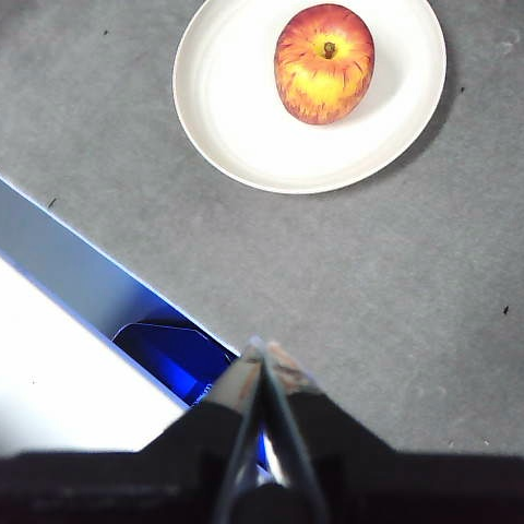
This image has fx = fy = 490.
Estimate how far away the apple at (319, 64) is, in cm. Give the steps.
Actual span ~ 6.5 cm
Endpoints: (274, 64), (373, 64)
Span in pixels = 373 - 274 = 99 px
Depth = focal length * actual span / span in pixels = 490 * 6.5 / 99 = 32.2 cm
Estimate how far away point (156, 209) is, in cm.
38.8
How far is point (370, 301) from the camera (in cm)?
34.5
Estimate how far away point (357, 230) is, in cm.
35.8
